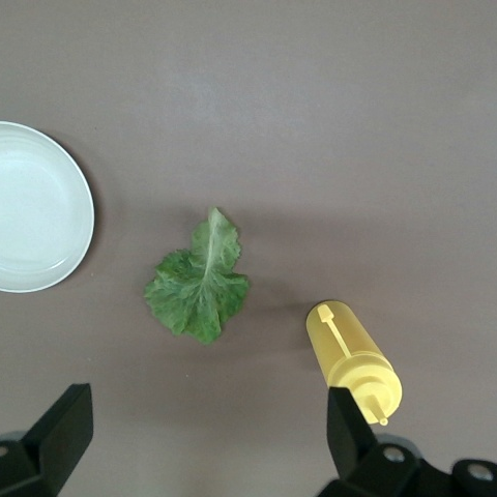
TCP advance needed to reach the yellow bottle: 19.6 cm
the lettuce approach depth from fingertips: 32.1 cm
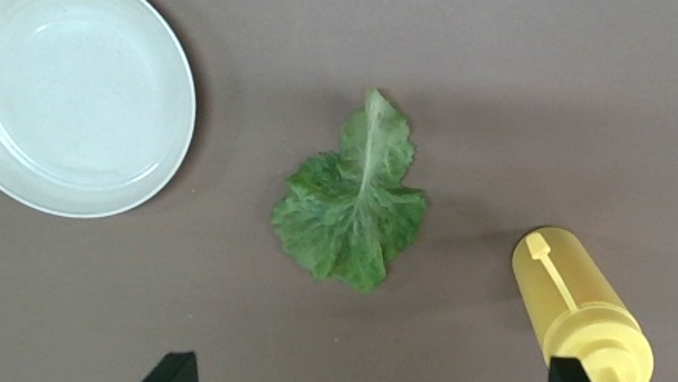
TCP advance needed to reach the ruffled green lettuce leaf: 32.0 cm
